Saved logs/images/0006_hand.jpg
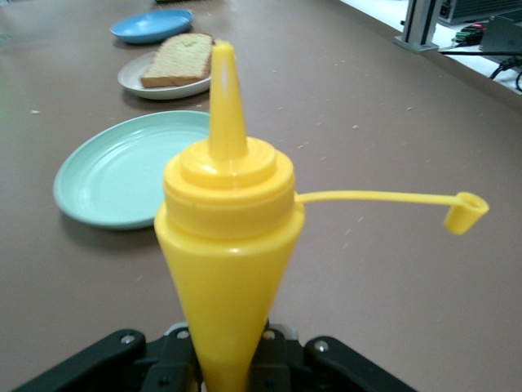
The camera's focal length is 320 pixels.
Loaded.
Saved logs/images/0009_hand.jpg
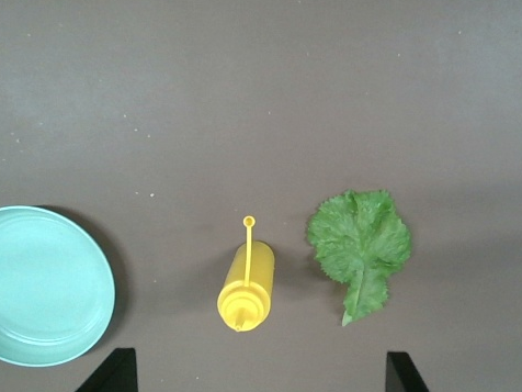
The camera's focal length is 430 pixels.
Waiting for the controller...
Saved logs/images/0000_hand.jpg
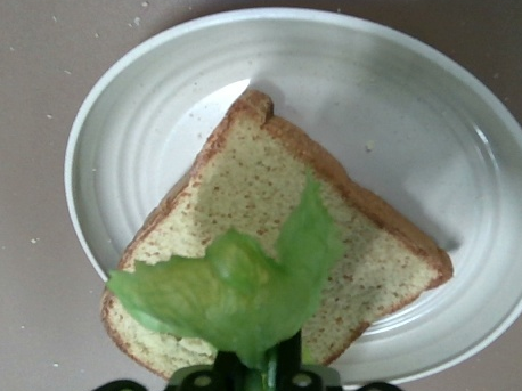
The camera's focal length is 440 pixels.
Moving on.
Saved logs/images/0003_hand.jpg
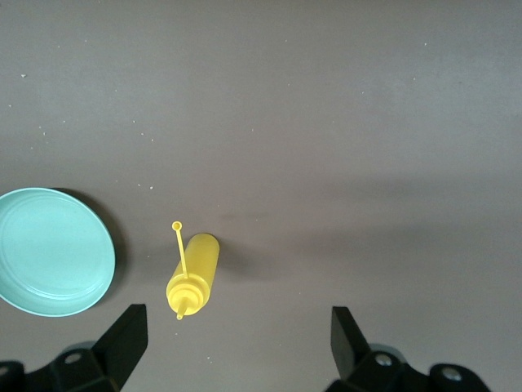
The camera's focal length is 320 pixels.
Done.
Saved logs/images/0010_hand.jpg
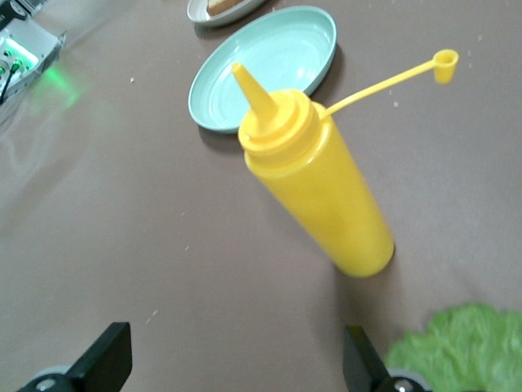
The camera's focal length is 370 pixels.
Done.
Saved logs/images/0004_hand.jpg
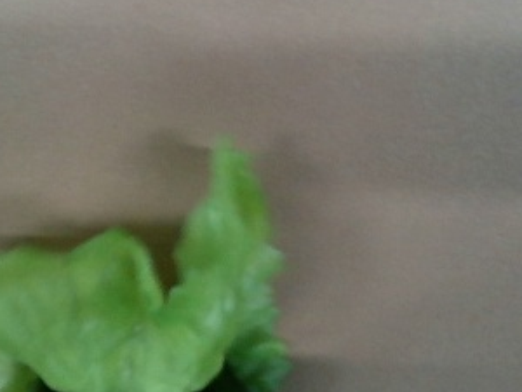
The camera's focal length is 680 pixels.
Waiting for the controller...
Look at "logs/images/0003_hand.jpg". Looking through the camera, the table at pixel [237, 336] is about 51.3 cm away.
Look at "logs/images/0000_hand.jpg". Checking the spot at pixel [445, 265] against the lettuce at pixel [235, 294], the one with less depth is the lettuce at pixel [235, 294].
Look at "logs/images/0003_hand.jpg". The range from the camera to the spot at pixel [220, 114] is 43.7 cm.
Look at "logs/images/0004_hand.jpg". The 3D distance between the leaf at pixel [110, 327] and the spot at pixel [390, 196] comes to 6.3 cm.
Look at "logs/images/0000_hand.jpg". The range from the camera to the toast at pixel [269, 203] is 17.6 cm.
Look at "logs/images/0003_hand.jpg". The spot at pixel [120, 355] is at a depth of 12.0 cm.
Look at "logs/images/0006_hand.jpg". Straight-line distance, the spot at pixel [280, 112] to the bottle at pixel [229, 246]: 38.3 cm.
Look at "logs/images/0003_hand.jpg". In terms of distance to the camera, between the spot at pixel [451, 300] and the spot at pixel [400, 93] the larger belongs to the spot at pixel [451, 300].
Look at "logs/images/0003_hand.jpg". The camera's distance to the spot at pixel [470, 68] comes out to 42.9 cm.
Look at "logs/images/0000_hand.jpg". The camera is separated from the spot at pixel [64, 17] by 17.8 cm.
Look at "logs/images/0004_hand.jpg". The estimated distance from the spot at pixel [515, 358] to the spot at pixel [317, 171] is 6.2 cm.
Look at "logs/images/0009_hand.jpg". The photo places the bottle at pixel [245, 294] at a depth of 37.1 cm.
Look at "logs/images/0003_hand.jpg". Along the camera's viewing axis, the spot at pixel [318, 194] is 46.3 cm out.
